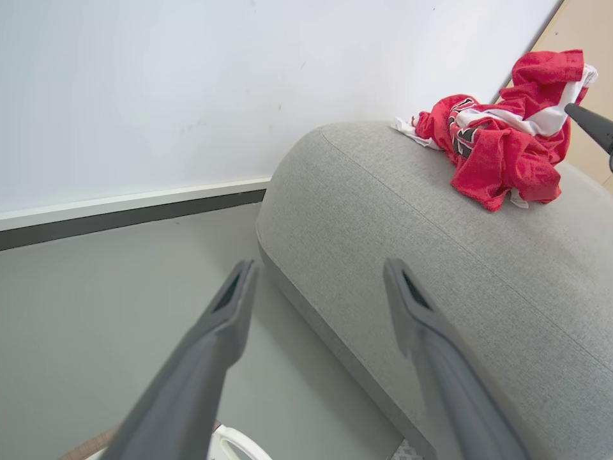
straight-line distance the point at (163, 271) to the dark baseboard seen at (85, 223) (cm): 16.2
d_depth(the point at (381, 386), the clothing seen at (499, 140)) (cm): 7.6
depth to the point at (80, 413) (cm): 36.6
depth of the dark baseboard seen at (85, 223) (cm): 55.9
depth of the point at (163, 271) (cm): 57.0
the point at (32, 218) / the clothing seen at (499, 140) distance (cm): 66.8
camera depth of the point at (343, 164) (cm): 42.9
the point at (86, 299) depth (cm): 48.0
